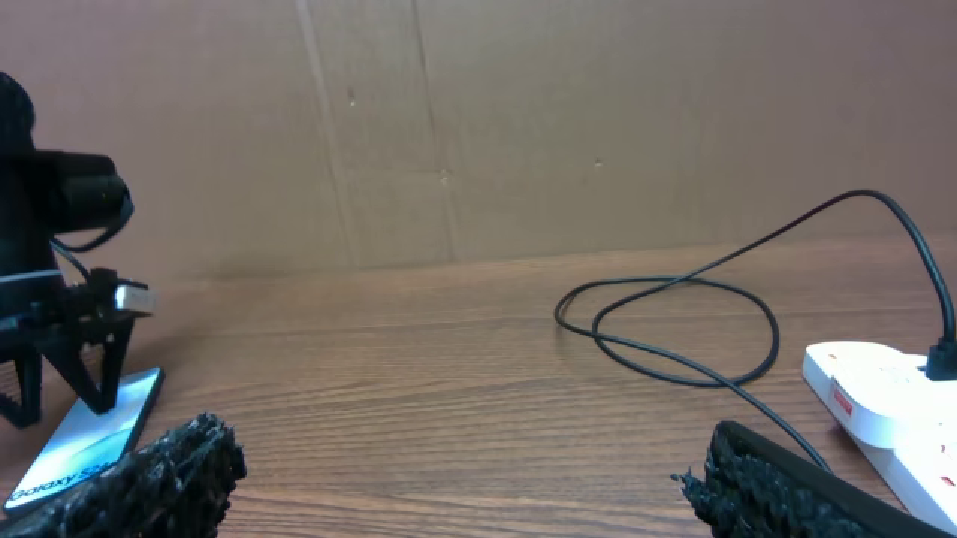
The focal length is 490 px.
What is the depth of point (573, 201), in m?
0.59
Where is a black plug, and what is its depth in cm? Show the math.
Position in the image: (942, 356)
Edge pixels: (941, 338), (941, 380)
Size in the image = 380 - 338 = 42 px
True size ≈ 2.3 cm
Distance = focal length * true size / size in the image = 490 * 2.3 / 42 = 26.8 cm
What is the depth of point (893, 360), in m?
0.30
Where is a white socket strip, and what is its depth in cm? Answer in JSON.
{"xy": [891, 405], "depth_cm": 26.2}
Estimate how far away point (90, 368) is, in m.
0.40
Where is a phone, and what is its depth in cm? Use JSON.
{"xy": [94, 438], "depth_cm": 40.1}
